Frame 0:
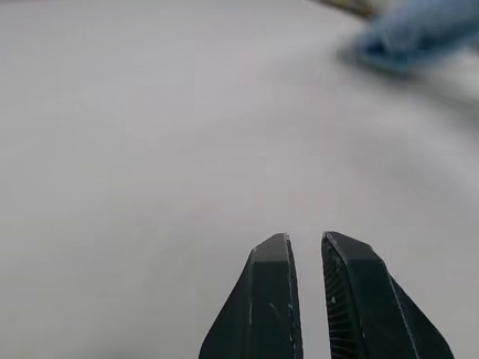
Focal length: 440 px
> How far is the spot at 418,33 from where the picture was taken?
~35.5 cm
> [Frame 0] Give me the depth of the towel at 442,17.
~33.5 cm
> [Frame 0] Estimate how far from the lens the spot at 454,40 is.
~34.7 cm
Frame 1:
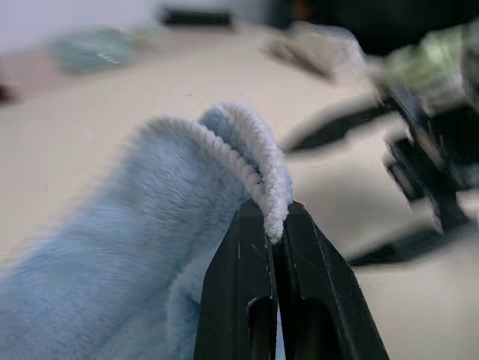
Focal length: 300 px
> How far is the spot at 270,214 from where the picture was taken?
~7.6 cm
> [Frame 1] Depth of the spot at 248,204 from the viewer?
~8.0 cm
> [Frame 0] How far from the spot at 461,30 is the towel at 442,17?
~1.9 cm
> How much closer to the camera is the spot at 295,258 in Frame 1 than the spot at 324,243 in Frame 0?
2.6 cm
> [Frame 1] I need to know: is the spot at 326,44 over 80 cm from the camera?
no
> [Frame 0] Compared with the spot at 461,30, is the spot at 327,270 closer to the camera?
yes
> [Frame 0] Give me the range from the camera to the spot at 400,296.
~6.8 cm
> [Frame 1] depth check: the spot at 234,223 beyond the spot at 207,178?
no
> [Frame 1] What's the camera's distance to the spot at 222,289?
~6.0 cm
